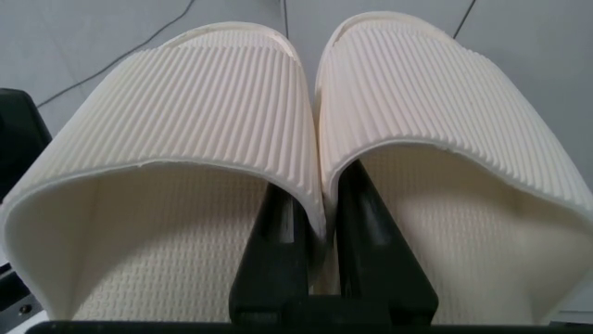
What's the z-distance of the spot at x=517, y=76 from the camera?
15.8 inches
